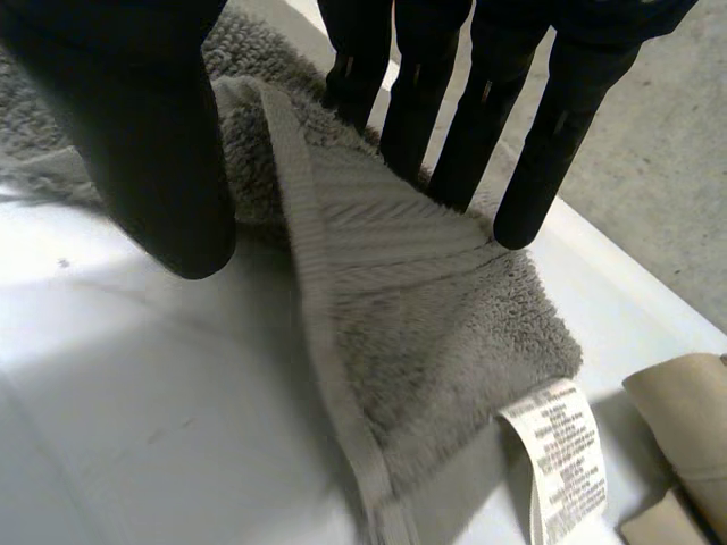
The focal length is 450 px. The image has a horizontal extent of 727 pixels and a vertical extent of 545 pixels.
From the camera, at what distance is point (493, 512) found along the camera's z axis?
12.5cm

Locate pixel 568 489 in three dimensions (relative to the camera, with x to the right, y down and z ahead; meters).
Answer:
(0.066, 0.070, 0.140)

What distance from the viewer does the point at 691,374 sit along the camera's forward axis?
0.147 m

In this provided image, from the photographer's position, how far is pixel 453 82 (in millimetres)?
557

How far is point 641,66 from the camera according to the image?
0.454 metres

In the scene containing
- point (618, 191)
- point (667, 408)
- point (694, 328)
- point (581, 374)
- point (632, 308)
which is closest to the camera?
point (667, 408)

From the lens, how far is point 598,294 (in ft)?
1.012

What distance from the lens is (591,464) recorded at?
15.1cm

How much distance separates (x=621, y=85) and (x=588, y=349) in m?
0.367

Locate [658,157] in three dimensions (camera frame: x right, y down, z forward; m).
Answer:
(0.312, -0.117, 0.464)

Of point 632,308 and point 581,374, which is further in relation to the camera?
point 632,308

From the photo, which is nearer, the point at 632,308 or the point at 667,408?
the point at 667,408

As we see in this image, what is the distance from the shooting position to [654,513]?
0.141 metres

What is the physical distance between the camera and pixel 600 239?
47.6cm

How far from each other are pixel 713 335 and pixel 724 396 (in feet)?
1.243

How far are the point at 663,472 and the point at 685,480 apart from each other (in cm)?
2.5

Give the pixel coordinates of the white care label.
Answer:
(562, 438)
